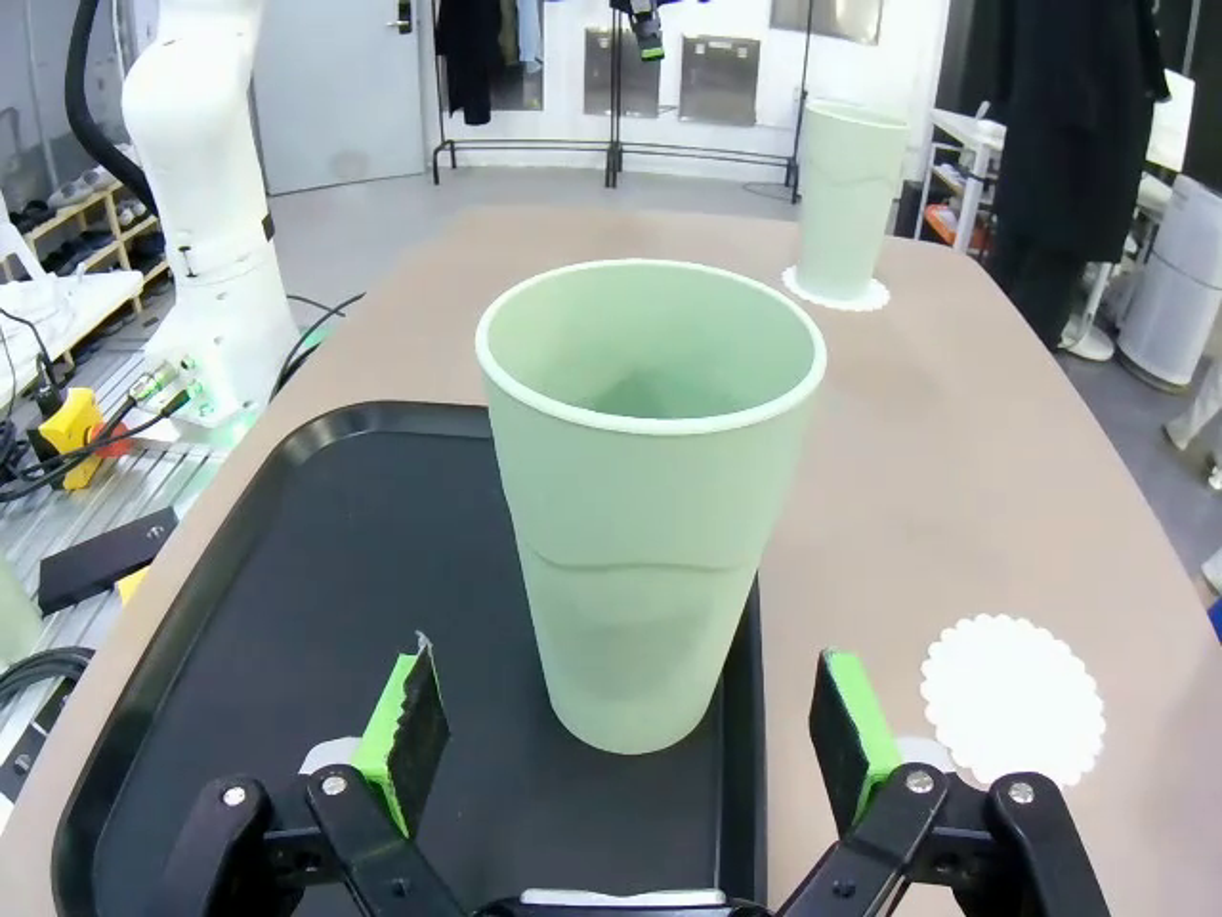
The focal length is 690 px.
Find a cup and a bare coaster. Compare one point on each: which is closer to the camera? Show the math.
Cup: pixel (652, 516), depth: about 15.1 cm
Bare coaster: pixel (1012, 698), depth: about 26.1 cm
Comparison: 15.1 < 26.1
Closer to the camera: cup
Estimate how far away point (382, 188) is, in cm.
364.6
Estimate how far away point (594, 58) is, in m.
3.313
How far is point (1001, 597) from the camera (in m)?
0.308
